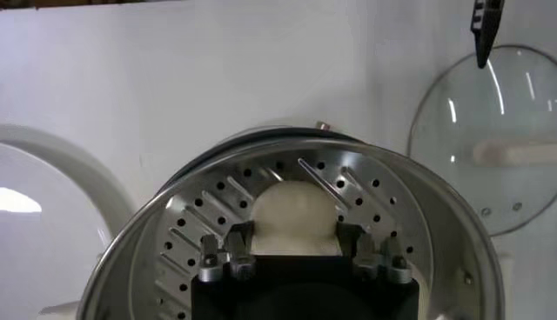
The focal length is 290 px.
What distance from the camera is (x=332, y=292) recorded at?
5.20 inches

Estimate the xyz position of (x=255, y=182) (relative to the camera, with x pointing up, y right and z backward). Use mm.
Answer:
(-17, -22, -237)

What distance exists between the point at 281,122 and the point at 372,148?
21.8cm

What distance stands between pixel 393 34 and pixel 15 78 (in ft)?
1.533

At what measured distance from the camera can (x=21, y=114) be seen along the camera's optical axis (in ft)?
1.097

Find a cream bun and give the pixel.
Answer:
[296, 216]

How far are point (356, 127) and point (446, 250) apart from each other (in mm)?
196

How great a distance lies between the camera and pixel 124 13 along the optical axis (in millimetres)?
332

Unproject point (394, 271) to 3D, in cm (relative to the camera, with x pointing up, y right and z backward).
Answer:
(-5.6, 5.7, -14.4)

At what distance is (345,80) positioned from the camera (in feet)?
1.250

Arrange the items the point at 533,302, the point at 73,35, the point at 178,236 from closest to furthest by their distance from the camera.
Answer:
the point at 178,236
the point at 73,35
the point at 533,302

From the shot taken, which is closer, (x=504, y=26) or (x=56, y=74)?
(x=56, y=74)

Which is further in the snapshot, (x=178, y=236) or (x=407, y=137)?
(x=407, y=137)

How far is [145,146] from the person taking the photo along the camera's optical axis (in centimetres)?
36.0

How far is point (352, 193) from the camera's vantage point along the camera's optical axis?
9.90 inches

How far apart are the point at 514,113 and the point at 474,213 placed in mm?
335

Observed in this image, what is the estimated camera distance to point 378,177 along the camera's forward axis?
0.251m

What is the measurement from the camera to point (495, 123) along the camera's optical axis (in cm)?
41.9
